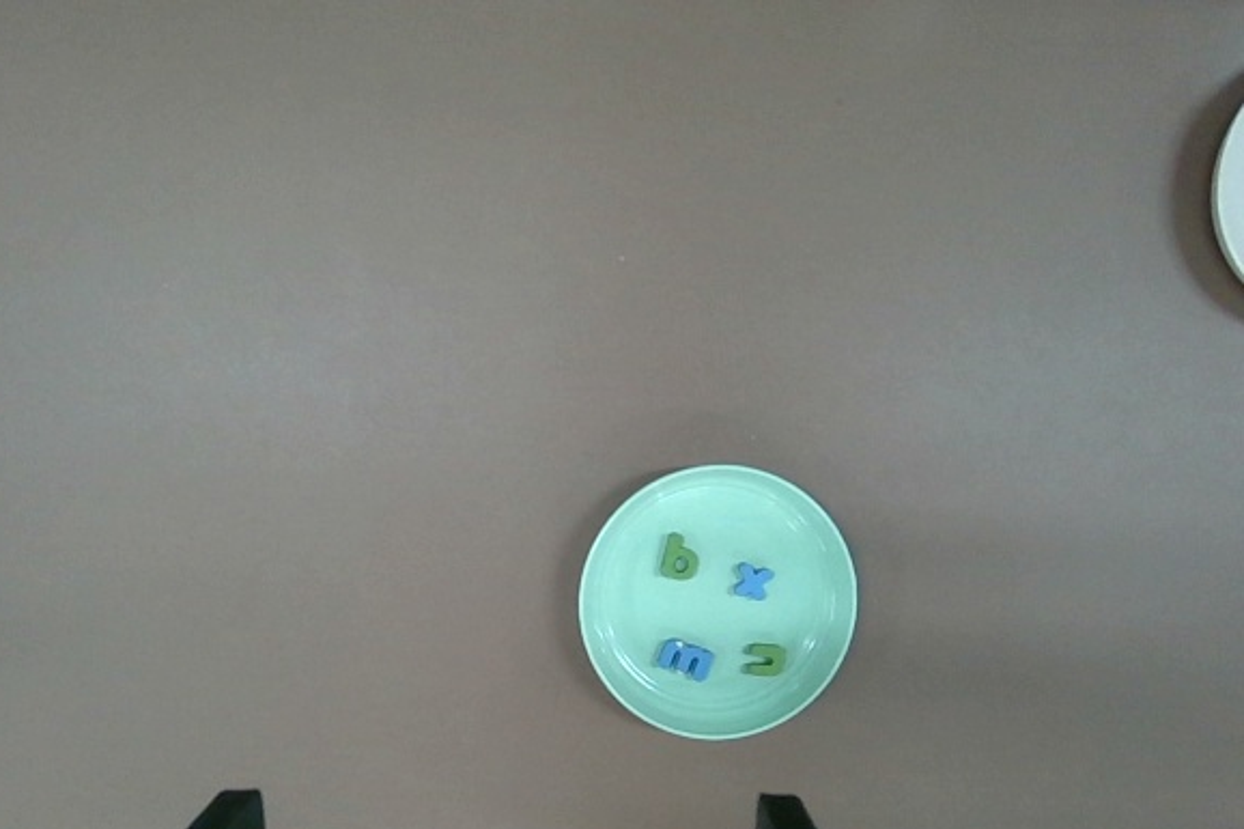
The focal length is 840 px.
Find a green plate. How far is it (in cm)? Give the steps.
Position in the image: (715, 647)
Opposite edges: (580, 601), (855, 601)
Apparent size = 855 - 580 = 275 px
Physical size: about 19.9 cm
Depth = focal length * physical size / apparent size = 840 * 19.9 / 275 = 60.8 cm
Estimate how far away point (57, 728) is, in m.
0.63
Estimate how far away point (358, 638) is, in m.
0.63
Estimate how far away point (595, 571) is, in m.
0.60
